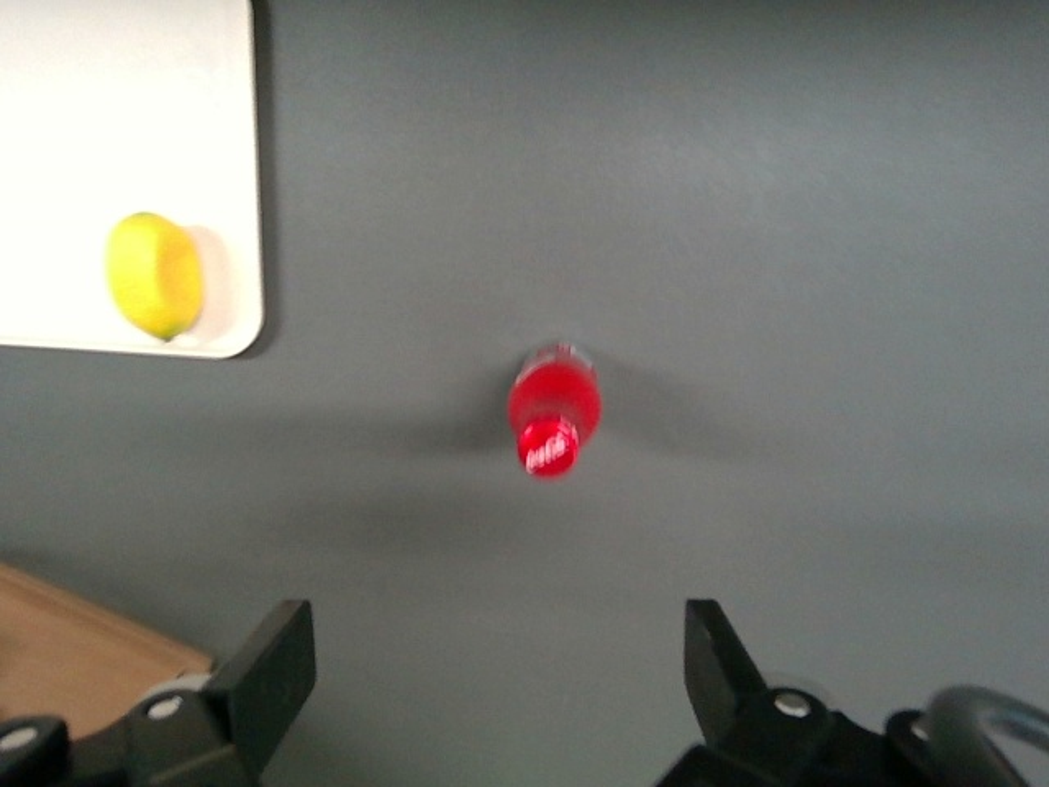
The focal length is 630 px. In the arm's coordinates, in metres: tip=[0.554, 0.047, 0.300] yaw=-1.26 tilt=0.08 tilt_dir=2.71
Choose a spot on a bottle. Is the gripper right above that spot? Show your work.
Bottle: at (554, 394)
Going straight down, the gripper lands at: (526, 466)
Offset right in the image ≈ 0.012 m
Offset up in the image ≈ 0.020 m
Image right, in the arm's axes = (cos(yaw), sin(yaw)) = (cos(-1.26), sin(-1.26)) = (0.306, -0.952)
Image up, in the arm's axes = (-sin(yaw), cos(yaw)) = (0.952, 0.306)
Move = offset right × image right + offset up × image up = 0.012 × (0.306, -0.952) + 0.020 × (0.952, 0.306) = (0.023, -0.005) m
Goal = tip + move = (0.554, 0.047) + (0.023, -0.005) = (0.577, 0.042) m
Distance to move = √(0.023² + (-0.005)²) = 0.024 m
Lined up (within 0.02 m)? 0.024 ≥ 0.02, so no
